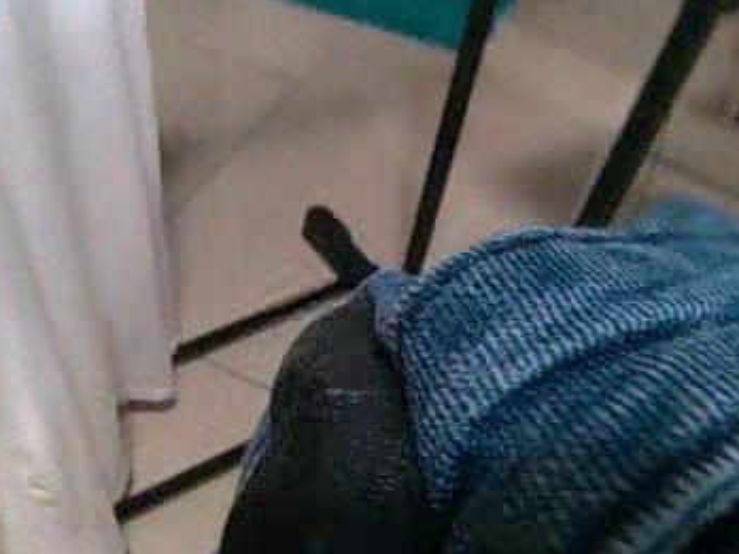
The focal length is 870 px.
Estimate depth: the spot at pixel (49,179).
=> I'd say 51.8 centimeters.
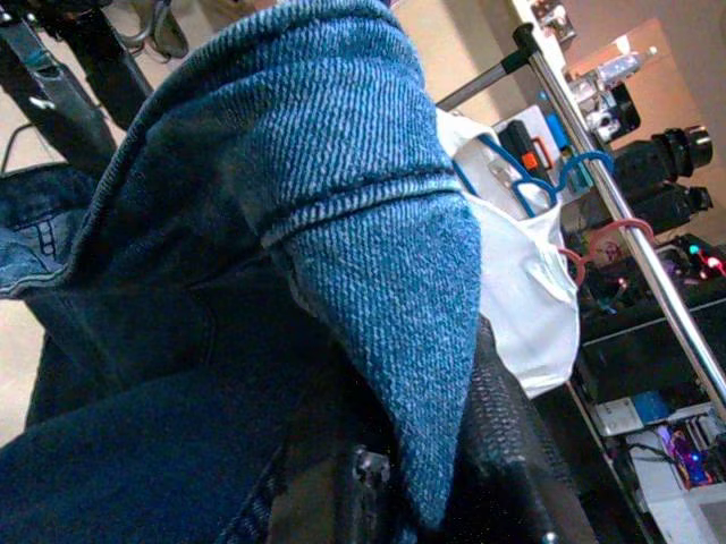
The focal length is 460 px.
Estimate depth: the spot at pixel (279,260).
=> I'd say 6.3 centimeters.
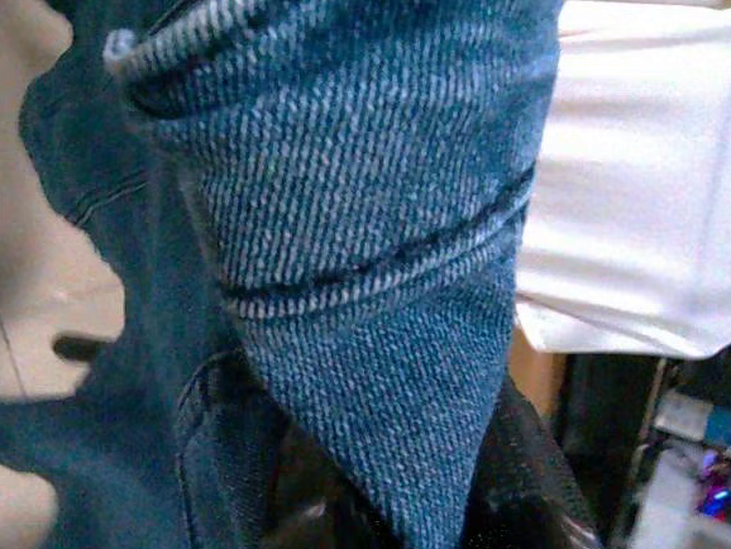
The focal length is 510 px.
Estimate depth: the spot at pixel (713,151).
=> I'd say 46.7 centimeters.
